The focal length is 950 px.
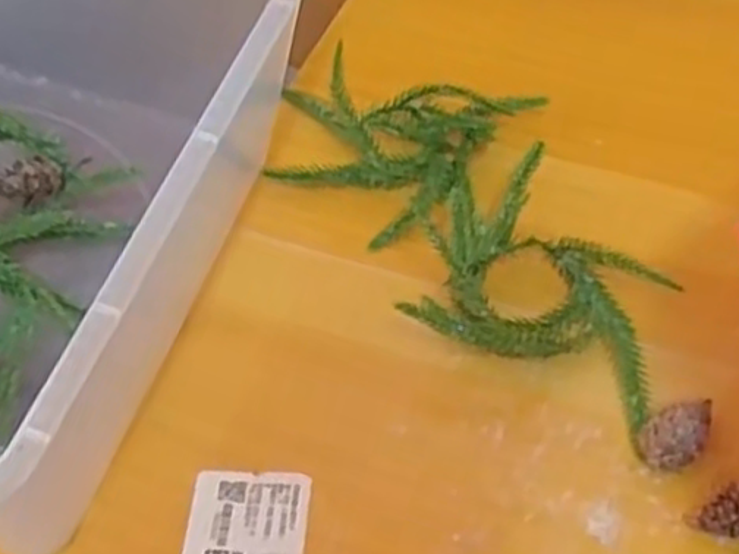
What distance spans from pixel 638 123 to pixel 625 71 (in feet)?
0.122

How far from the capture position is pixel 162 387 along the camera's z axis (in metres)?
0.429

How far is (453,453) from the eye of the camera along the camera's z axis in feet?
1.310

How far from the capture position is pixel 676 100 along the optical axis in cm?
56.5

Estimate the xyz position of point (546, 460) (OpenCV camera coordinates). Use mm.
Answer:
(73, 76, 392)

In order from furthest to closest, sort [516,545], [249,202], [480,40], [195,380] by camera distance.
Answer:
[480,40]
[249,202]
[195,380]
[516,545]

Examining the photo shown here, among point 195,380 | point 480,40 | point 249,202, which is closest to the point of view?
point 195,380

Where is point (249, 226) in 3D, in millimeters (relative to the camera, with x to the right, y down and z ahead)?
(-60, -25, 479)

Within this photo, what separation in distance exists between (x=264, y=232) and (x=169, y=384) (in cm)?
9.3

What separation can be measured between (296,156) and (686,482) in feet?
0.850

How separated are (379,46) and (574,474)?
12.12 inches

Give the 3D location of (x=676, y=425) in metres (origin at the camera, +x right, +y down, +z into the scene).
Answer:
(0.122, 0.059, 0.374)

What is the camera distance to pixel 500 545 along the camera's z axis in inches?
14.61

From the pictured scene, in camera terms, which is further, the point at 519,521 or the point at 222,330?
the point at 222,330

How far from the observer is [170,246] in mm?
454

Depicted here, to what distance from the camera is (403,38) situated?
0.590 m

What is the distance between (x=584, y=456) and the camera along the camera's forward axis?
39.2 cm

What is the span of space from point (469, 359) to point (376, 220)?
94mm

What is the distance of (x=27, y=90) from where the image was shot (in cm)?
54.0

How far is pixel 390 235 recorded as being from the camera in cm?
47.0

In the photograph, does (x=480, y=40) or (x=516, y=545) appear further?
(x=480, y=40)

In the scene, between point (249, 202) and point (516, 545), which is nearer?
point (516, 545)
